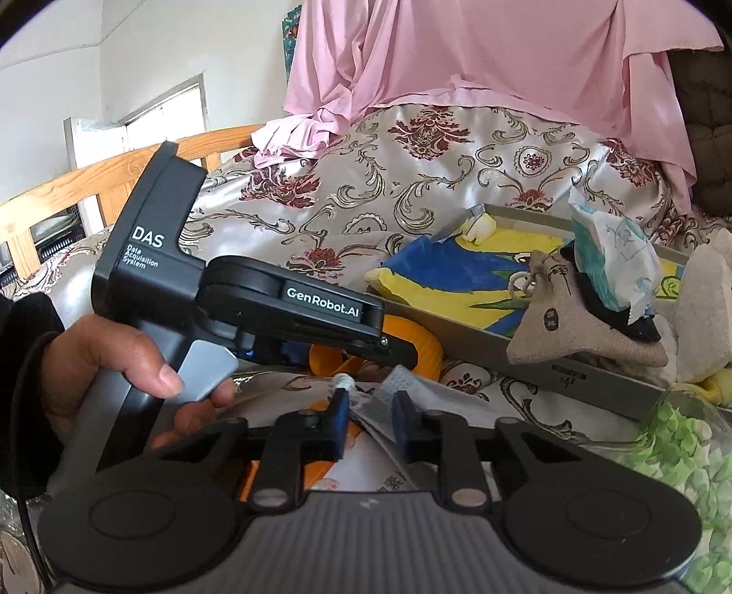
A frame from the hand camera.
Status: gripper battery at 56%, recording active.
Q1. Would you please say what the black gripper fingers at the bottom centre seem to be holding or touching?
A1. They seem to be touching a light grey, fabric-like strip.

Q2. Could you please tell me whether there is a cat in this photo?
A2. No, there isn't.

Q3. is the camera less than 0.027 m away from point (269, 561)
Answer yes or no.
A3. No

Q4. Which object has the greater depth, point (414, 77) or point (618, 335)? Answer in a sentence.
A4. Ranking point (414, 77) and point (618, 335) by depth, the farther comes out as point (414, 77).

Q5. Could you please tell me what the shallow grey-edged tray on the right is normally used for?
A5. It is normally used for holding or carrying small items together.

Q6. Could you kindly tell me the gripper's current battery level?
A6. The gripper's battery level is 56%.

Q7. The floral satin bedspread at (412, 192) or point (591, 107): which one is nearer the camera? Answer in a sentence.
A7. Of the floral satin bedspread at (412, 192) and point (591, 107), the camera is closer to the floral satin bedspread at (412, 192).

